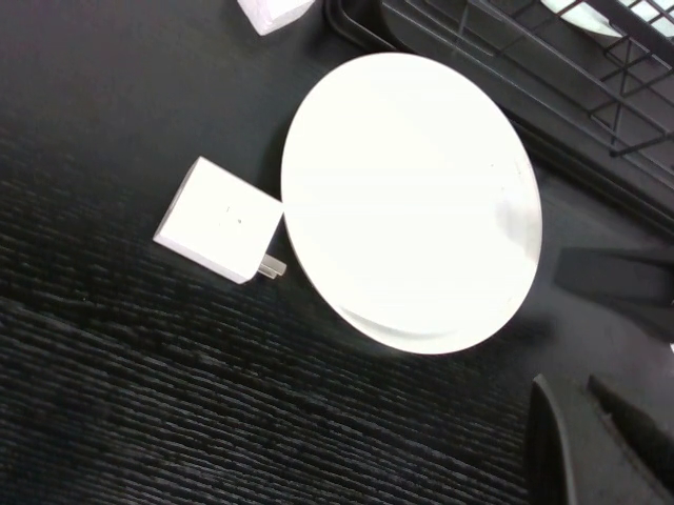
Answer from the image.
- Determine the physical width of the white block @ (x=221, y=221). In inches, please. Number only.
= 2.1
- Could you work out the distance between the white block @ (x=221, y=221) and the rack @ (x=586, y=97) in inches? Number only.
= 12.3
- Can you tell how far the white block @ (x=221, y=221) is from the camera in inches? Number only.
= 13.1
